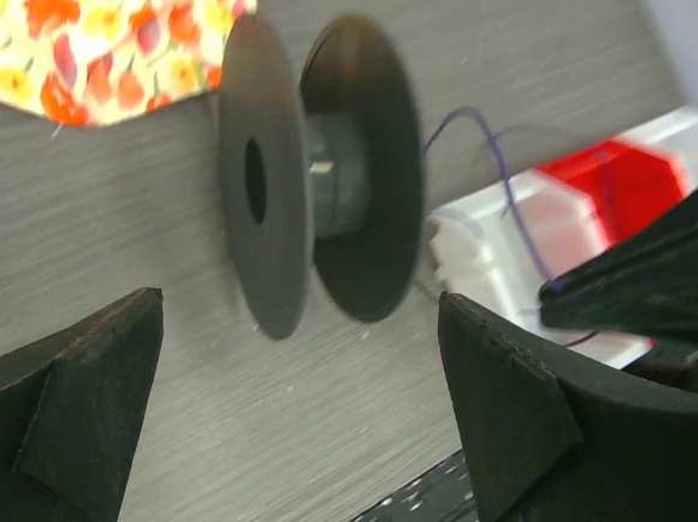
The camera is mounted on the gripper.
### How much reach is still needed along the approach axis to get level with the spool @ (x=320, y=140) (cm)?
16 cm along the approach axis.

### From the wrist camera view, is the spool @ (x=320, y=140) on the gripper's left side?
No

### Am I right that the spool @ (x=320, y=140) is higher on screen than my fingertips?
Yes.

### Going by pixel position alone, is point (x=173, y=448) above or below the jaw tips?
Point (x=173, y=448) appears below the jaw tips in the image.

